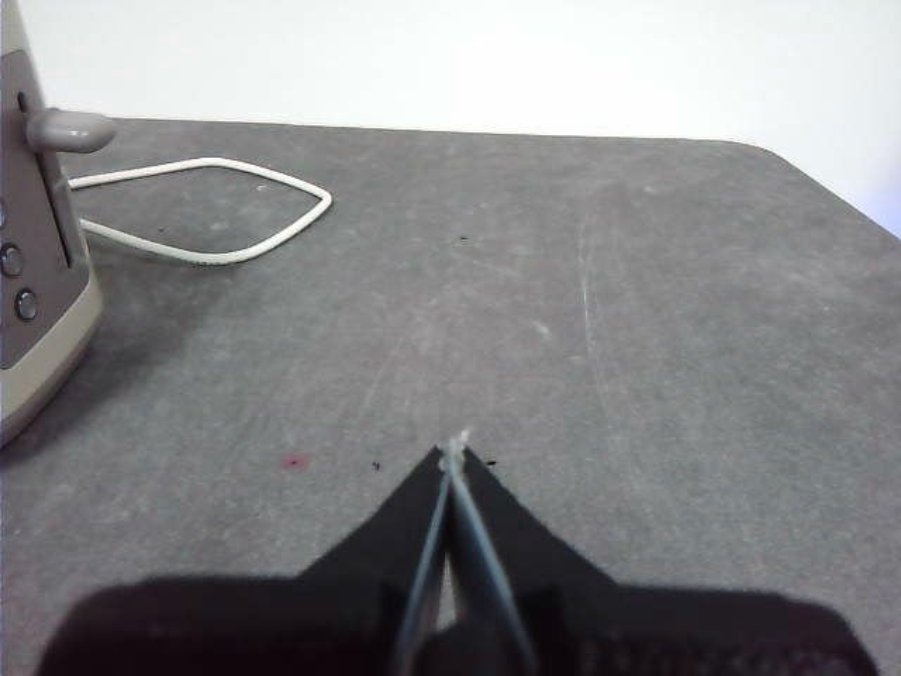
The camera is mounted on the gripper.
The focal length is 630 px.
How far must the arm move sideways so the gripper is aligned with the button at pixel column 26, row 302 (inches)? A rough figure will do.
left: 7
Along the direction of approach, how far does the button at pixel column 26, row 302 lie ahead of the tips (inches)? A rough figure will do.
5
